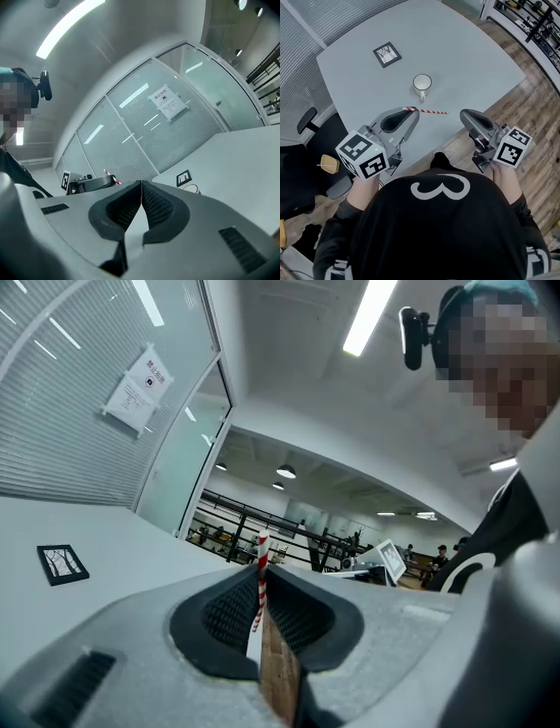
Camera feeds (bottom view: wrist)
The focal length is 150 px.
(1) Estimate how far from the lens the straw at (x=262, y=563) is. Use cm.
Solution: Approximately 10.2 cm
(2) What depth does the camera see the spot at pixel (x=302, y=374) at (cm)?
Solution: Approximately 220.7 cm
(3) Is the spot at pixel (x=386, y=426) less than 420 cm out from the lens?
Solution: Yes
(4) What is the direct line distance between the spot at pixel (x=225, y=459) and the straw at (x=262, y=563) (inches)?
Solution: Approximately 188.5 in
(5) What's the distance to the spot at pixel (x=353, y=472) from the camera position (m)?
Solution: Approximately 2.402 m
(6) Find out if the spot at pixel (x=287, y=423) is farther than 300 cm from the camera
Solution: No
